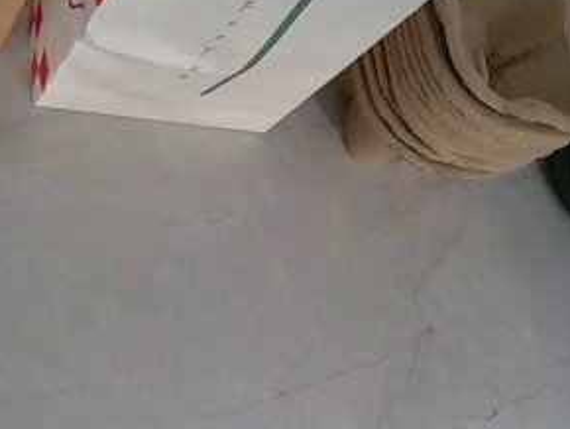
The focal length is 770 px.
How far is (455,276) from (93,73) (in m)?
0.217

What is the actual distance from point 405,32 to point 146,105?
0.112 metres

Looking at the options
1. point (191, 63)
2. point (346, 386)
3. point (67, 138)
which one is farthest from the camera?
point (346, 386)

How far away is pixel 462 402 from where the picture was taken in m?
0.382

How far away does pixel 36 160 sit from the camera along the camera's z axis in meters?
0.301

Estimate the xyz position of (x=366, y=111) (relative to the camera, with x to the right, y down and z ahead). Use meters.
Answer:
(0.036, -0.046, 0.352)

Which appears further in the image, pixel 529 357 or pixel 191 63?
pixel 529 357

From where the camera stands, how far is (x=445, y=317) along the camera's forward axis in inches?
15.60

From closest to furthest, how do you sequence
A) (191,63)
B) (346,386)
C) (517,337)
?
(191,63) → (346,386) → (517,337)

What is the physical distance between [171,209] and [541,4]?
0.673ft

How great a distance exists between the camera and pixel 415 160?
1.182ft

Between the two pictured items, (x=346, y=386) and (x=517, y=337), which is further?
(x=517, y=337)

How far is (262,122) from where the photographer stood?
0.358 m

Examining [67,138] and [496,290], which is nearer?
[67,138]

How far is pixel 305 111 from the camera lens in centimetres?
39.2

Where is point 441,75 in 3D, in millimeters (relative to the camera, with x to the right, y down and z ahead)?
(62, -56, 322)

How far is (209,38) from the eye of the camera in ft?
0.910

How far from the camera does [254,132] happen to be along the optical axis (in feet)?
1.208

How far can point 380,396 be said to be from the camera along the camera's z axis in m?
0.356

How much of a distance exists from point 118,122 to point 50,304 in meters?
0.087

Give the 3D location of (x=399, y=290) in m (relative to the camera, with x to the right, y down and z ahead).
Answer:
(0.056, 0.038, 0.385)

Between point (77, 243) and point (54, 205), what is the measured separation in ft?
0.057
